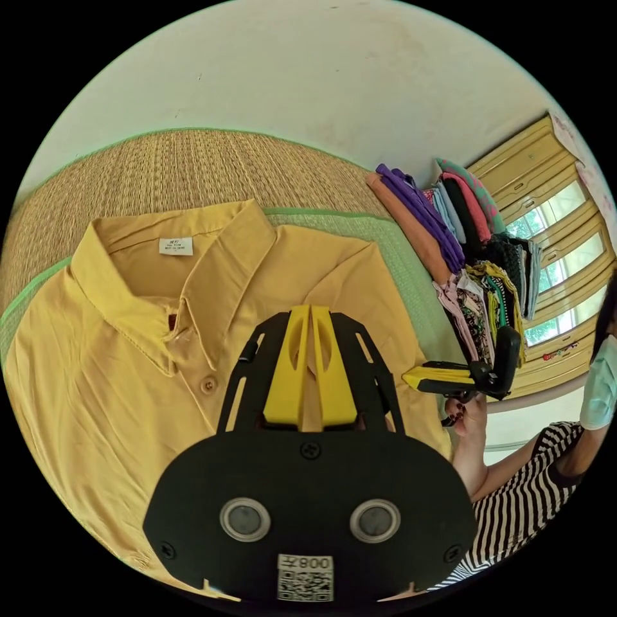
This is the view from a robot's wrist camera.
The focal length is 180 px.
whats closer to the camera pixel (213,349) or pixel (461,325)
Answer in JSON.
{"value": "pixel (213,349)"}

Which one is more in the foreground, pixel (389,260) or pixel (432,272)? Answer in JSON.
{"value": "pixel (389,260)"}

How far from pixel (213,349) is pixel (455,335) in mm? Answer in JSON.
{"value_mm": 739}

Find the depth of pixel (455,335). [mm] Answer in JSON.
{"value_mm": 539}

